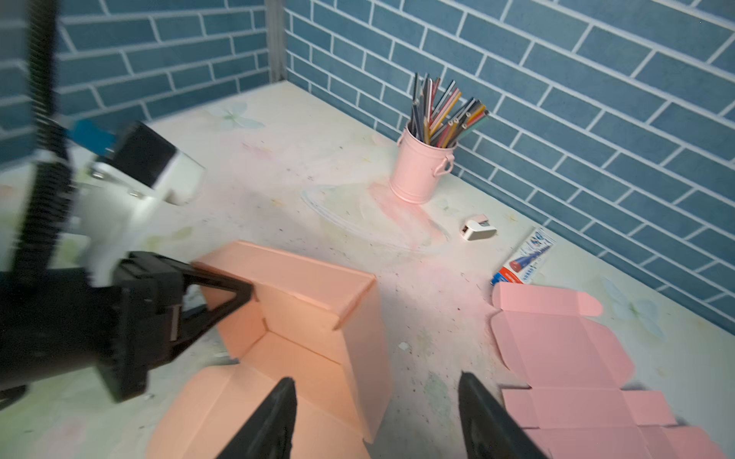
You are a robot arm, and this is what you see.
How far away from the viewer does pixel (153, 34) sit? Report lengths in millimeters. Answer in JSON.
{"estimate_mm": 469}
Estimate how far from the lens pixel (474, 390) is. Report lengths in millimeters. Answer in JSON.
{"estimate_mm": 82}
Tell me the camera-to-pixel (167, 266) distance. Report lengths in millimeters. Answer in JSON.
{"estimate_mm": 168}
